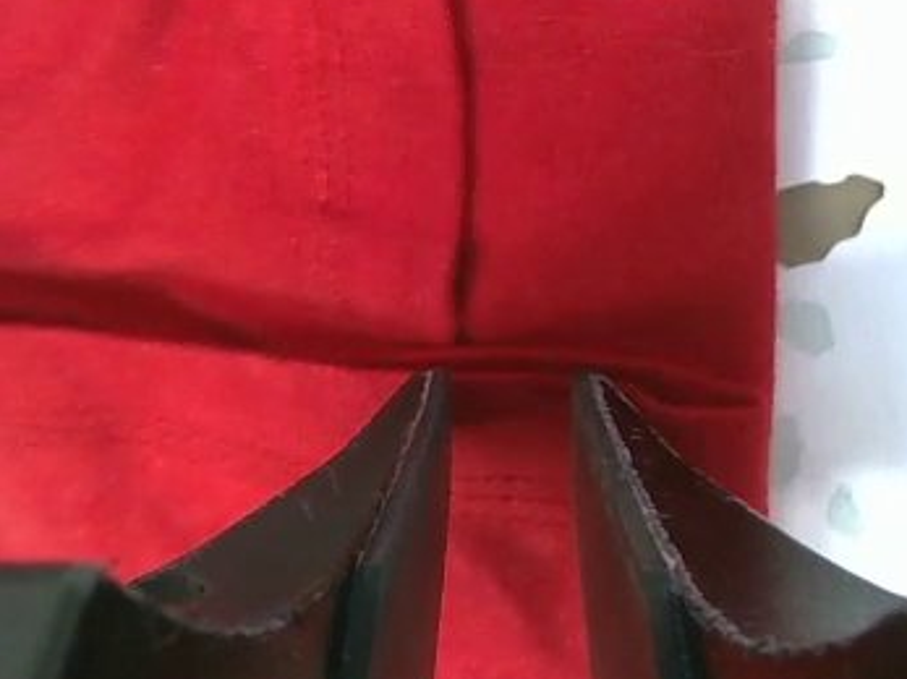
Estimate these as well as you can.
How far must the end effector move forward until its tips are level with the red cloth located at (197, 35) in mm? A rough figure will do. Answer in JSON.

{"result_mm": 42}

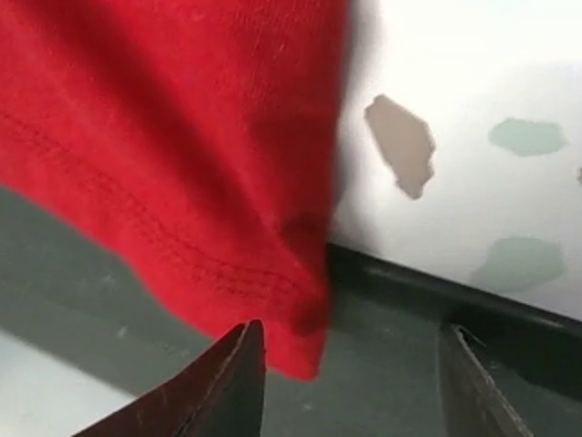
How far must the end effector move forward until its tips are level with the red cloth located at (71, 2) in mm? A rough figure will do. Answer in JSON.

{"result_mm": 34}

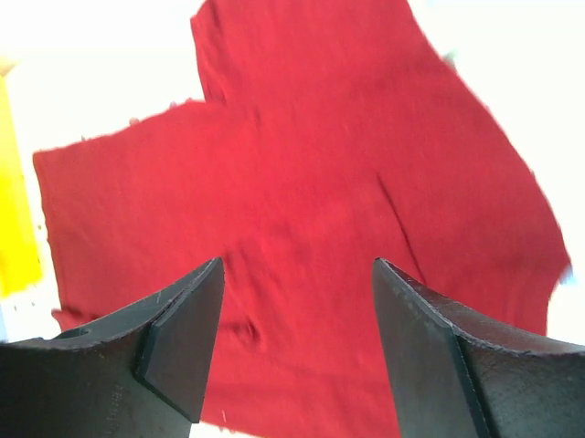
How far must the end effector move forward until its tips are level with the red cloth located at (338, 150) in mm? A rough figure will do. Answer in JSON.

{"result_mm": 157}

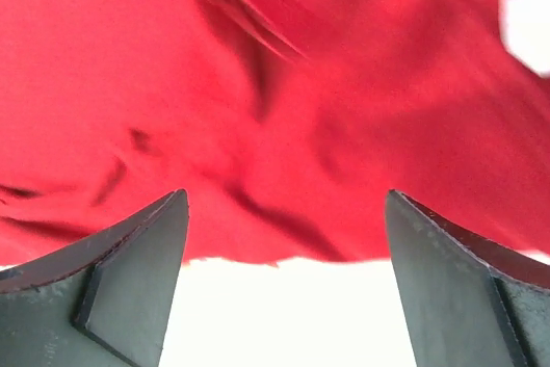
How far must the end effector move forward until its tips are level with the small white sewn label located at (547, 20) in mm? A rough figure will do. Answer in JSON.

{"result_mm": 66}

